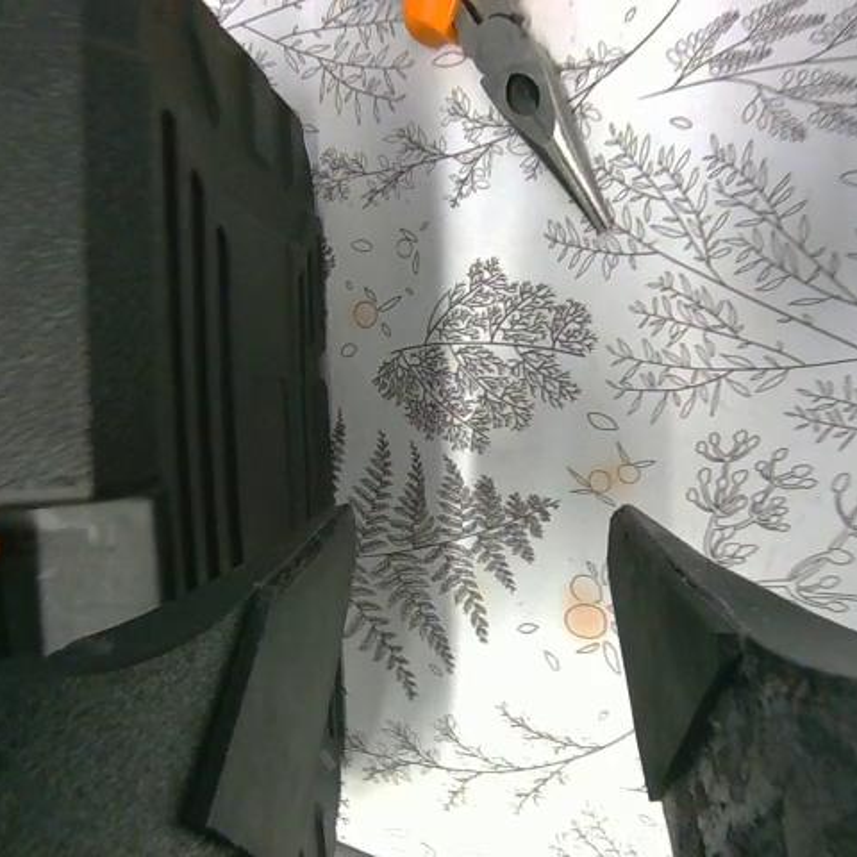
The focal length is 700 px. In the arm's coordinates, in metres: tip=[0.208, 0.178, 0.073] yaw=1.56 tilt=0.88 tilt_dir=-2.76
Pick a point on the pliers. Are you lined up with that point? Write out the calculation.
Pliers: pixel (522, 84)
Spot straight below the gripper: (575, 482)
Error right in the image ≈ -0.013 m
Error up in the image ≈ 0.114 m
Image right, in the arm's axes = (cos(yaw), sin(yaw)) = (cos(1.56), sin(1.56)) = (0.011, 1.000)
Image up, in the arm's axes = (-sin(yaw), cos(yaw)) = (-1.000, 0.011)
Move = error right × image right + error up × image up = -0.013 × (0.011, 1.000) + 0.114 × (-1.000, 0.011) = (-0.114, -0.012) m
Goal = tip + move = (0.208, 0.178) + (-0.114, -0.012) = (0.094, 0.166) m
Distance to move = √((-0.114)² + (-0.012)²) = 0.115 m
Lined up (within 0.02 m)? 0.115 ≥ 0.02, so no
